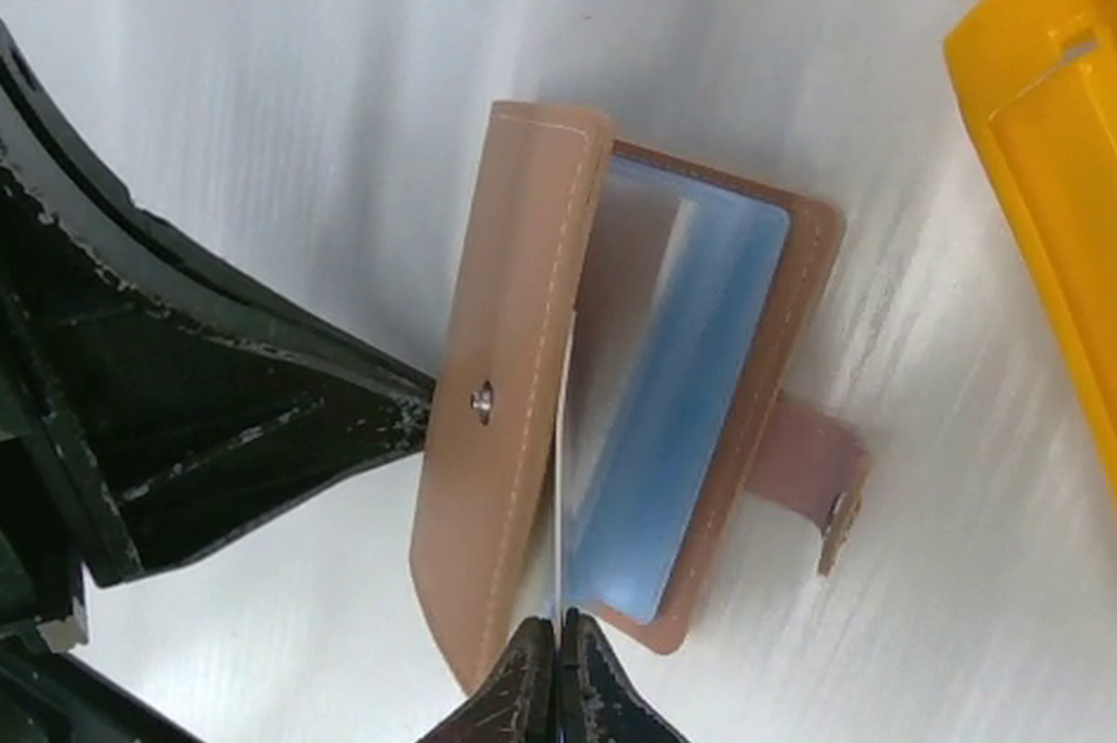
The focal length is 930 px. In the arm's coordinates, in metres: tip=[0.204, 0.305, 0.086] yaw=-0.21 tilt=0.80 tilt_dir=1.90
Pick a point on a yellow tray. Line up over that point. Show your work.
Yellow tray: pixel (1049, 62)
Where the gripper would land: (705, 546)
Error right in the image: about 0.061 m
Error up in the image: about 0.086 m
Image right, in the arm's axes = (cos(yaw), sin(yaw)) = (cos(-0.21), sin(-0.21)) = (0.978, -0.208)
Image up, in the arm's axes = (-sin(yaw), cos(yaw)) = (0.208, 0.978)
Move = error right * image right + error up * image up = 0.061 * (0.978, -0.208) + 0.086 * (0.208, 0.978) = (0.078, 0.071) m
Target = tip + move = (0.204, 0.305) + (0.078, 0.071) = (0.282, 0.376) m
Distance to move = sqrt(0.078^2 + 0.071^2) = 0.105 m
Lined up to begin with (within 0.02 m)? 0.105 >= 0.02, so no
